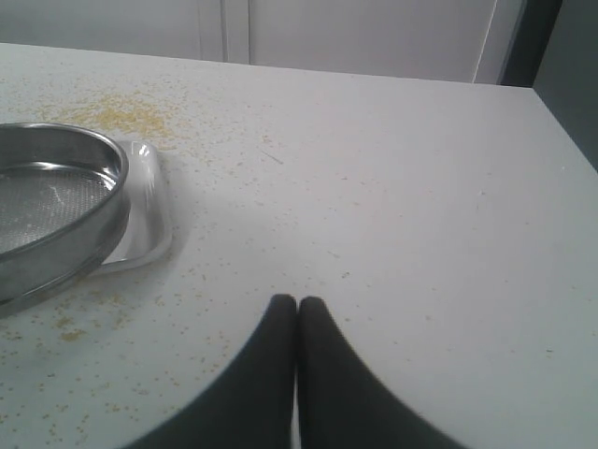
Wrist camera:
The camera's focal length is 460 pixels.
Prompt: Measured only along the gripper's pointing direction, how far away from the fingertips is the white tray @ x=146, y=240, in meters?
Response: Approx. 0.244 meters

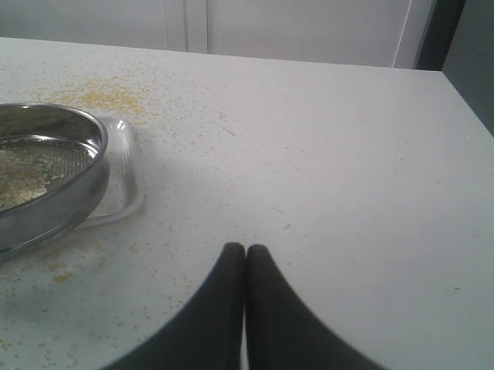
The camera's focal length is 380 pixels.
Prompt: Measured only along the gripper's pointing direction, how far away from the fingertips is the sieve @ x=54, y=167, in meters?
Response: Approx. 0.276 meters

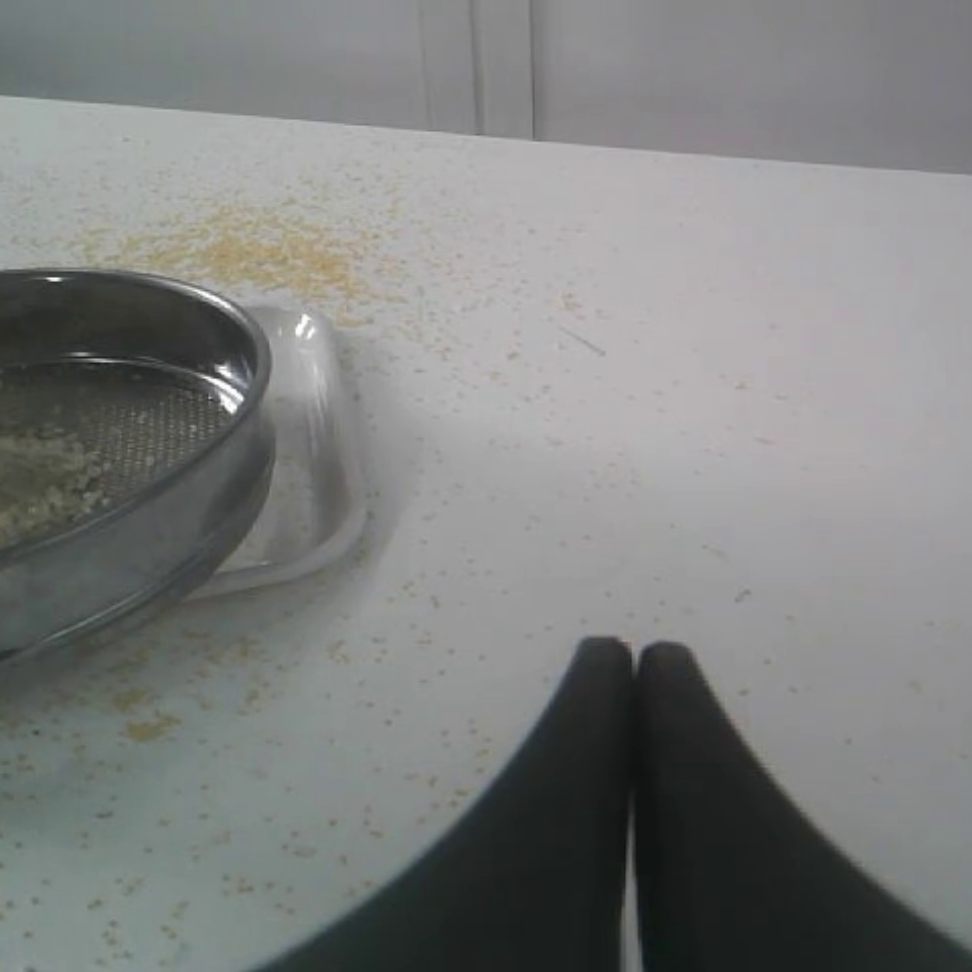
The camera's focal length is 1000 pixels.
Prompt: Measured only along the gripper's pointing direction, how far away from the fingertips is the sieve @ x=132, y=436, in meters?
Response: Approx. 0.277 meters

